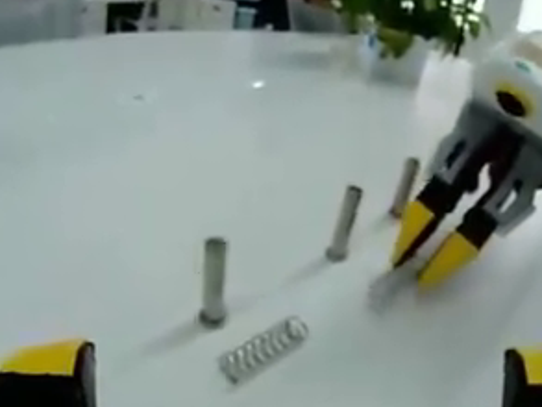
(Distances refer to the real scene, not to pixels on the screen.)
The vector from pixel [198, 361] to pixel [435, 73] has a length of 127cm.
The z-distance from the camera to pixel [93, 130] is 43cm.
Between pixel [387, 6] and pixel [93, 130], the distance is 73cm.
